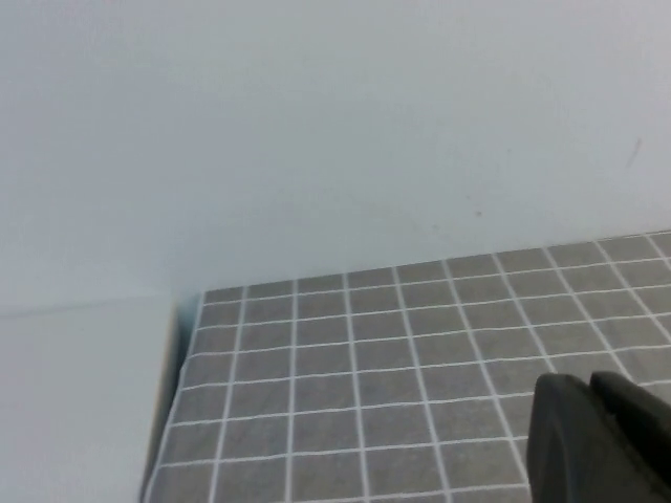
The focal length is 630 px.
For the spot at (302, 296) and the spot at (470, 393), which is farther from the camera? The spot at (302, 296)
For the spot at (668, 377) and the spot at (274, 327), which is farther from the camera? The spot at (274, 327)
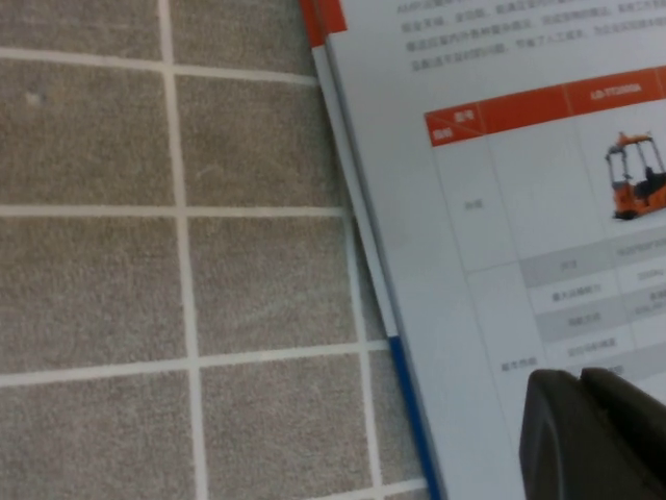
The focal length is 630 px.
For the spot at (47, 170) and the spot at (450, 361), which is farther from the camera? The spot at (450, 361)
